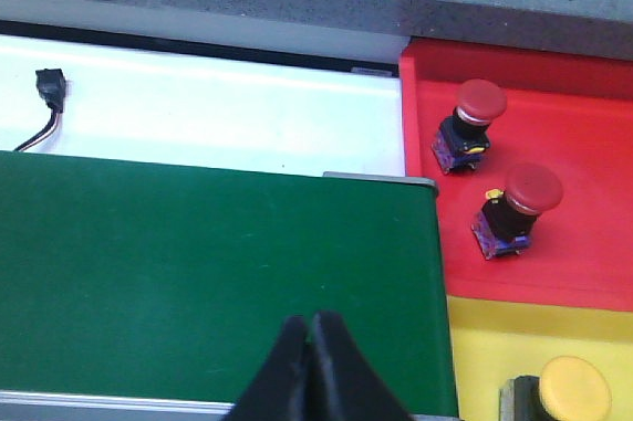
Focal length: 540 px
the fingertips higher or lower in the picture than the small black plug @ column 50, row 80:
lower
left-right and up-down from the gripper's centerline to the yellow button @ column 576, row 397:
right: 13.6 centimetres, down: 12.2 centimetres
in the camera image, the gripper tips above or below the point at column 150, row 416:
above
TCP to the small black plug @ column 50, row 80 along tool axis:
36.4 centimetres
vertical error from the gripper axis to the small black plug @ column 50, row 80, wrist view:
up: 1.1 centimetres
